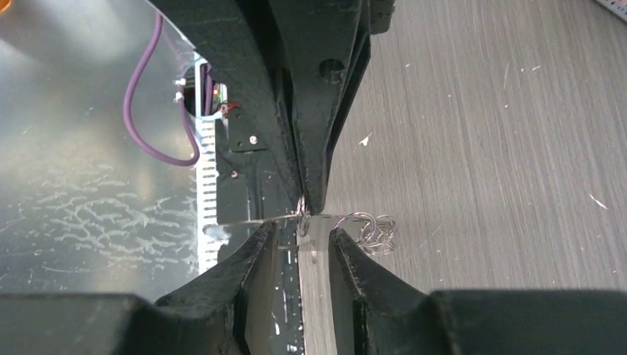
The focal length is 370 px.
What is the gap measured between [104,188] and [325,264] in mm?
318

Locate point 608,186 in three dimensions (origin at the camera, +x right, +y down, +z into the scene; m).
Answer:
(0.362, 0.011, 0.447)

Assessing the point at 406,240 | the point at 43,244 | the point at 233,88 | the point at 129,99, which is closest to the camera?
the point at 233,88

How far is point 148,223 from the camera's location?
479 millimetres

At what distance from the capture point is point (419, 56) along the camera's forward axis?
1.643 ft

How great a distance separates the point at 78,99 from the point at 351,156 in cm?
40.3

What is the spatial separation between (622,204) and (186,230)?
544 mm

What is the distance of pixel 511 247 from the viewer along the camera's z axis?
1.449 ft

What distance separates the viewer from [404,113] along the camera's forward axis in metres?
0.49

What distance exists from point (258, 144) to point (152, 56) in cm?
21.5

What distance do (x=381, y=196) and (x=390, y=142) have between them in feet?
0.23

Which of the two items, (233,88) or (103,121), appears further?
(103,121)

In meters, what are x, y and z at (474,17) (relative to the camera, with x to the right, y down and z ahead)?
(0.221, -0.219, 0.506)

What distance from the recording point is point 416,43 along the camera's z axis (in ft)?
1.66

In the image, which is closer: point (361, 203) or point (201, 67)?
point (361, 203)

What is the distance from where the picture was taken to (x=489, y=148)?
468 mm

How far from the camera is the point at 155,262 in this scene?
467 mm

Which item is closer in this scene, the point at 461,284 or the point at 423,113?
the point at 461,284

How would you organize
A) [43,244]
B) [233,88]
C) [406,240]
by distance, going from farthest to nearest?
[43,244], [406,240], [233,88]

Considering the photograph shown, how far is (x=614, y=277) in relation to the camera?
42.6cm

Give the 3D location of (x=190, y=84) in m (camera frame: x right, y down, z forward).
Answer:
(-0.174, -0.131, 0.516)

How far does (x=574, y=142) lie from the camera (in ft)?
1.51

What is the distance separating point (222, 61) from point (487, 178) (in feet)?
1.41
